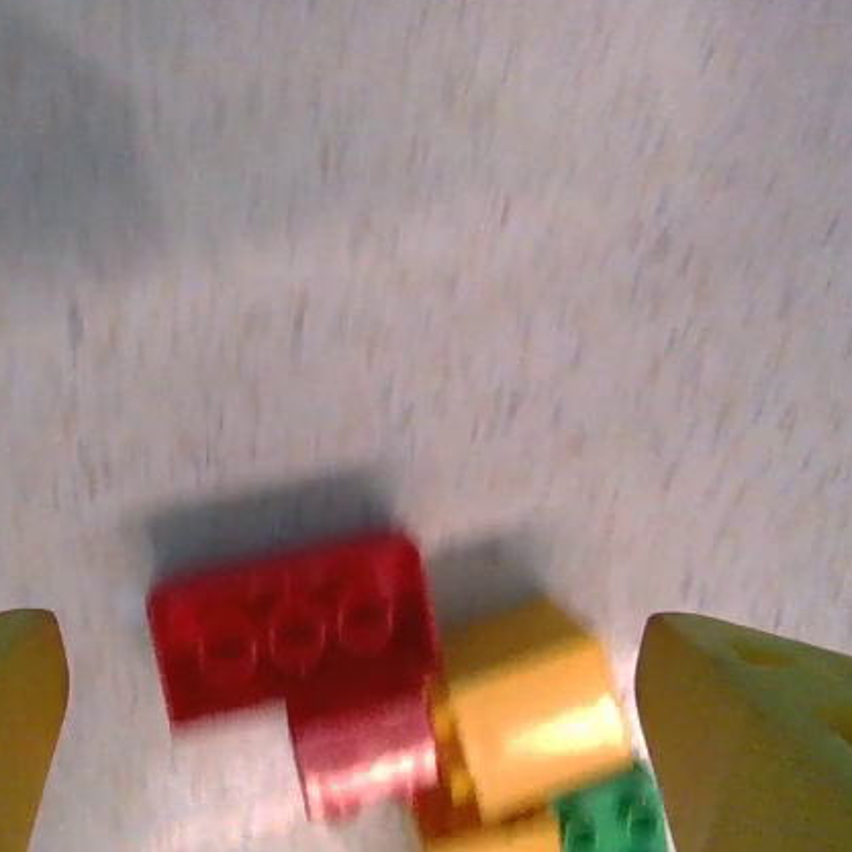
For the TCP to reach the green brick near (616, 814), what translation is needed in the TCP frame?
Right 6.7 centimetres, down 11.5 centimetres, forward 5.7 centimetres.
